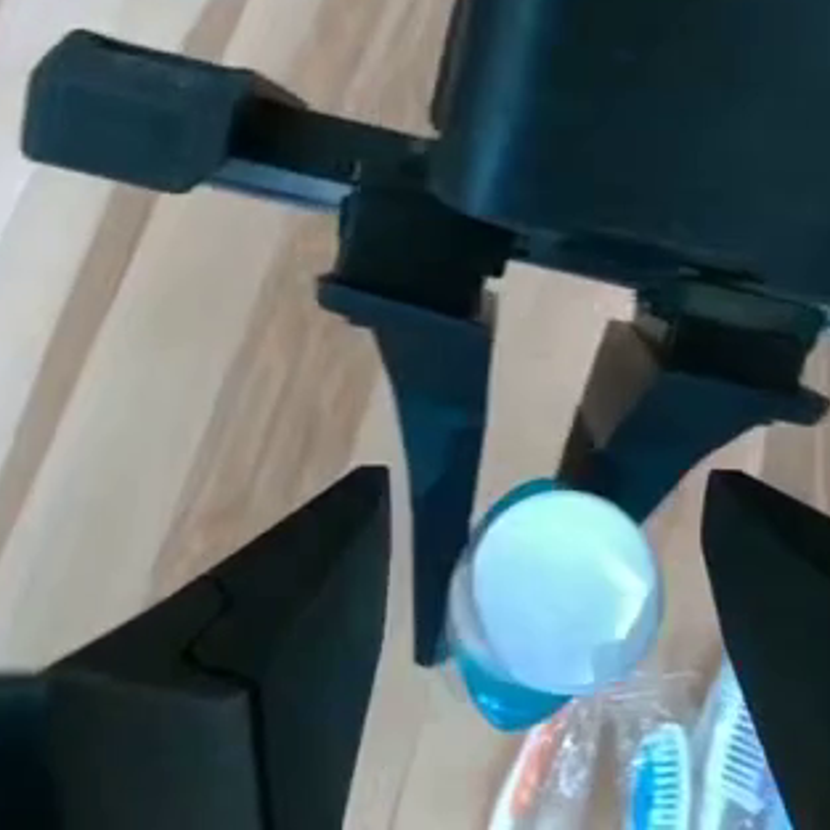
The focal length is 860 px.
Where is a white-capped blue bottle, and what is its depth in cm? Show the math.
Pixel: (558, 576)
Opposite edges: (451, 645), (647, 544)
Apparent span = sqrt((647 - 451)^2 + (645 - 544)^2) = 220 px
Real span: about 2.7 cm
Depth = focal length * real span / apparent span = 860 * 2.7 / 220 = 10.6 cm
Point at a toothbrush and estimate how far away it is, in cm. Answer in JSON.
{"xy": [658, 778], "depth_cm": 22.9}
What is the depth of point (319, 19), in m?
0.324
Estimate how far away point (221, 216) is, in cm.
29.5
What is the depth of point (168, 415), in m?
0.273
